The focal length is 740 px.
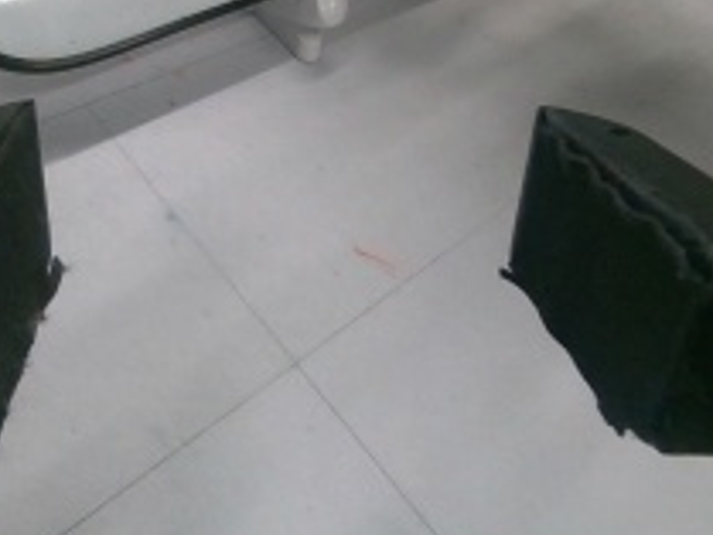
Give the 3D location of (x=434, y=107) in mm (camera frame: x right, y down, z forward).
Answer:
(25, -54, 252)

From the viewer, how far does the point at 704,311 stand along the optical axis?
84mm

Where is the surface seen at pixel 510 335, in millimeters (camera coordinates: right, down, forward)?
(41, 18, 214)

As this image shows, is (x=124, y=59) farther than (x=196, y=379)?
Yes

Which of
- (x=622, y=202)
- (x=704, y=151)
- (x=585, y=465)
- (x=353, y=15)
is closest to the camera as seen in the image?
(x=622, y=202)

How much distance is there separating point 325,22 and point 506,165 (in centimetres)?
7.7

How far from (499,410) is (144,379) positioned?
0.299 feet

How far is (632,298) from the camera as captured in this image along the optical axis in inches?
3.66

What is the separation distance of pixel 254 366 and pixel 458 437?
0.054 meters

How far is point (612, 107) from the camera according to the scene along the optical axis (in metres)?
0.294

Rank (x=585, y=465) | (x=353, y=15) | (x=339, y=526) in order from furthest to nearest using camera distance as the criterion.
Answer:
(x=353, y=15) → (x=585, y=465) → (x=339, y=526)

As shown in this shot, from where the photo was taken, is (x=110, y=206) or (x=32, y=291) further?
(x=110, y=206)

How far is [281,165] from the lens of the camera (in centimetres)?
21.3

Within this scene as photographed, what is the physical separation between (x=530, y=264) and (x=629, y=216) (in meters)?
0.024

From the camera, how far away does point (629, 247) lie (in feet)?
0.305

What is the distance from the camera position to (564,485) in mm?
196

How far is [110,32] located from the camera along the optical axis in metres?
0.173

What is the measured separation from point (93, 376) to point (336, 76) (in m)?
0.130

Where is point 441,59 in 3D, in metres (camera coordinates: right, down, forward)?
(0.029, -0.074, 0.268)

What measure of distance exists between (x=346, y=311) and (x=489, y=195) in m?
0.072

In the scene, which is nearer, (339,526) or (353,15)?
(339,526)

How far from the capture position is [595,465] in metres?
0.203

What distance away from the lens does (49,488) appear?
0.143 metres
